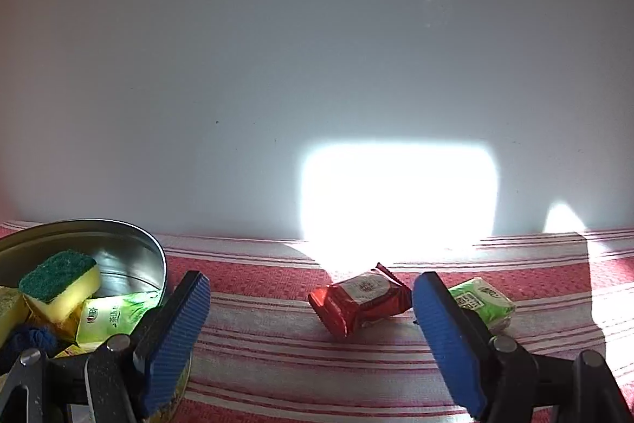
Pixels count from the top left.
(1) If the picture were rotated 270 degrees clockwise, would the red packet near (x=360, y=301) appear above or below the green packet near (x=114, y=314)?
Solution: above
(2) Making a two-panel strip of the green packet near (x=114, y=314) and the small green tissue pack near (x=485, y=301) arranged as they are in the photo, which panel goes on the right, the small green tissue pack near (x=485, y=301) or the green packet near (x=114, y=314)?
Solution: the small green tissue pack
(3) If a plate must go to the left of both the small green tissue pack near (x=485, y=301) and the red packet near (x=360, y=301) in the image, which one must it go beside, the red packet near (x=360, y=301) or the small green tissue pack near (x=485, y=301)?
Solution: the red packet
